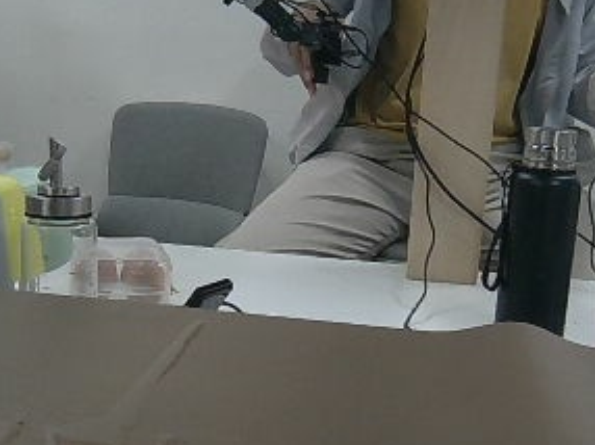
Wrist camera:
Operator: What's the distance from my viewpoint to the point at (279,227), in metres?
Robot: 1.521 metres
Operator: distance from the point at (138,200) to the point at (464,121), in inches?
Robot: 56.3 inches
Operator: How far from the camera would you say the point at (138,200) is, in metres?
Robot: 2.516 metres
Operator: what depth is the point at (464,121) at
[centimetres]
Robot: 123.1 centimetres
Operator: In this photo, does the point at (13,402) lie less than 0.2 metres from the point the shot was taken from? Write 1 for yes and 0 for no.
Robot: 0
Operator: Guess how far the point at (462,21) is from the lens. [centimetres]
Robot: 121.3 centimetres
